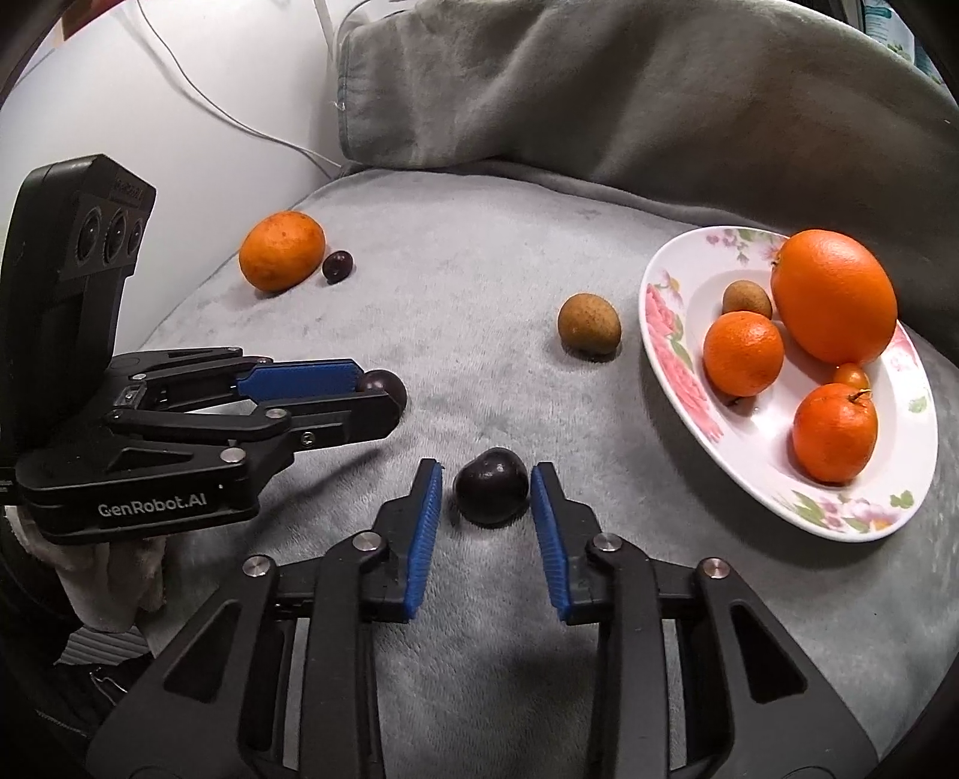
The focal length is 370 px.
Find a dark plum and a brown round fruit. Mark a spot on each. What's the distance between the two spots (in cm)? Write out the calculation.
Dark plum: at (491, 488), depth ≈ 11.5 cm
Brown round fruit: at (744, 296), depth ≈ 14.2 cm
Offset across the image ≈ 14.4 cm
Depth offset = 14.2 − 11.5 = 2.7 cm
Total distance = √(offset across the image² + depth offset²) = √(14.4² + 2.7²) = 14.7 cm
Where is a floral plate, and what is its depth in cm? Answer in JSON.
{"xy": [687, 277], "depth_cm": 15.8}
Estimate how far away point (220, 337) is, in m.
0.235
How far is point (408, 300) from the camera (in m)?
0.214
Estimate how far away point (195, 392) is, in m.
0.123
